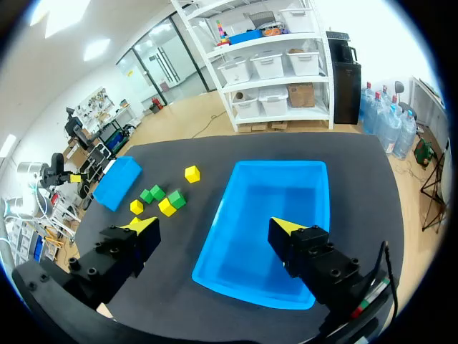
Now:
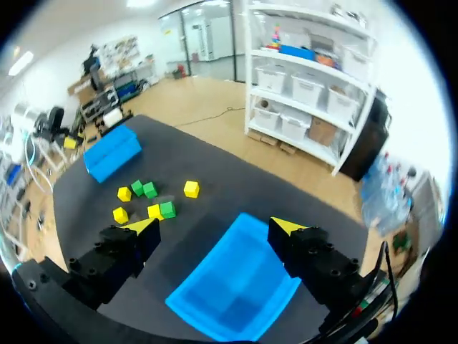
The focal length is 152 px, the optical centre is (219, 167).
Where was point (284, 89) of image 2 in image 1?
[250, 74]
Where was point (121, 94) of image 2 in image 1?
[111, 146]
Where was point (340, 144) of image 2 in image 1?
[324, 99]
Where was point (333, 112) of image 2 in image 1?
[301, 73]
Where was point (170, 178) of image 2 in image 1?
[173, 177]
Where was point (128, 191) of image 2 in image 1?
[139, 202]
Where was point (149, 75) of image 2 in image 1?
[129, 119]
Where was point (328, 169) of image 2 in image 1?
[323, 126]
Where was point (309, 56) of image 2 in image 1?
[257, 35]
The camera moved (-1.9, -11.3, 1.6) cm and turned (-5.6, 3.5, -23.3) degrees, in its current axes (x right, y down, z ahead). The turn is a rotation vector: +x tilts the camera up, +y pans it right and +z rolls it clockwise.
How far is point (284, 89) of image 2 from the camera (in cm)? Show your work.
Match in image 1: (250, 74)
Lens distortion: too large to triangulate
Estimated depth ≈ 123.7 cm
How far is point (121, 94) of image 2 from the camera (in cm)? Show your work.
Match in image 1: (111, 146)
Lens distortion: too large to triangulate
Estimated depth ≈ 281.4 cm
